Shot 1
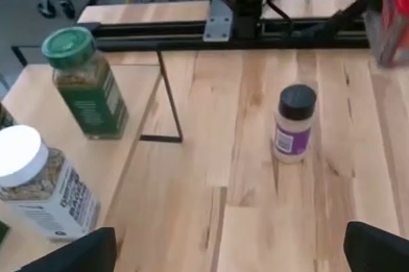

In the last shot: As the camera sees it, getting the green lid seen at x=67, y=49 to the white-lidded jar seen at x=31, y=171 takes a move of 0 centimetres to the left, 11 centimetres down and 6 centimetres back.
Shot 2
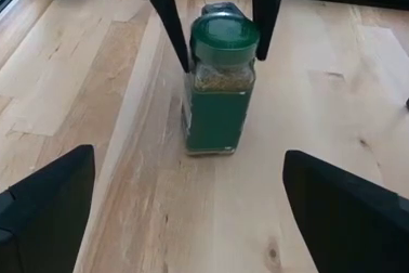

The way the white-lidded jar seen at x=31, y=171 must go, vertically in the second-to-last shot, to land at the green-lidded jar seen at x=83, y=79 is up.
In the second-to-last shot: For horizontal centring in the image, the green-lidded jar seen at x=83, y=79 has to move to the right.
